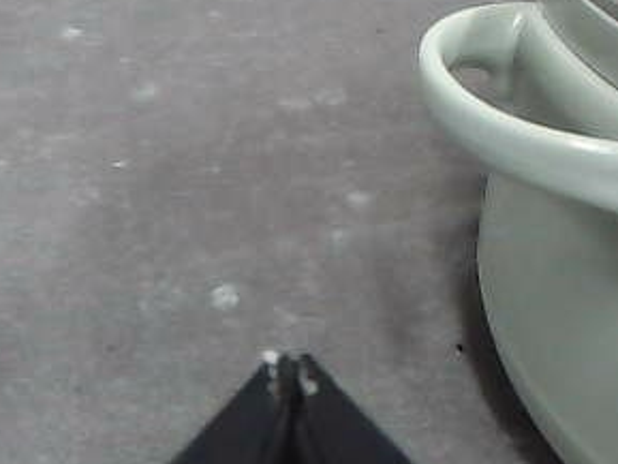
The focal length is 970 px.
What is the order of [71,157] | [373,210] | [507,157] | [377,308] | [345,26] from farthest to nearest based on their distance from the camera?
1. [345,26]
2. [71,157]
3. [373,210]
4. [377,308]
5. [507,157]

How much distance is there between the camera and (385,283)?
1.103ft

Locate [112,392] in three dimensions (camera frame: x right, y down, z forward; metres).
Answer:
(-0.059, 0.048, 0.294)

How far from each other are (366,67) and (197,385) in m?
0.224

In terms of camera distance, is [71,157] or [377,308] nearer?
[377,308]

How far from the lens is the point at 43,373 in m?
0.301

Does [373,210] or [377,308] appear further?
[373,210]

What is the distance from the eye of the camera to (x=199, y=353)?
1.008ft

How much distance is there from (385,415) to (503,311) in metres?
0.050

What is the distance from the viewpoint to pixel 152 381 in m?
0.297

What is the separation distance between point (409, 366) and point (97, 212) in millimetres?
139

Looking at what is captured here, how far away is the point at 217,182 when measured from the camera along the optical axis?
1.269 ft

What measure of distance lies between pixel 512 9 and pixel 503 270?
2.86 inches

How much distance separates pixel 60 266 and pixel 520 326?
6.72 inches

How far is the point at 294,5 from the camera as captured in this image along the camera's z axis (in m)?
0.533

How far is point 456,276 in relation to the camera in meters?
0.338

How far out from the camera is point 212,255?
349 millimetres

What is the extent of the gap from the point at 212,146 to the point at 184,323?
0.371ft

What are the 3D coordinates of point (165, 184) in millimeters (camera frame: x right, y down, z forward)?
(-57, -19, 385)

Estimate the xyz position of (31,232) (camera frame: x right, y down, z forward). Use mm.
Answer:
(-103, 0, 359)

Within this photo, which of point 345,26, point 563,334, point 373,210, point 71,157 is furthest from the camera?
point 345,26

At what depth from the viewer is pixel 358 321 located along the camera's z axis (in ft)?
1.049
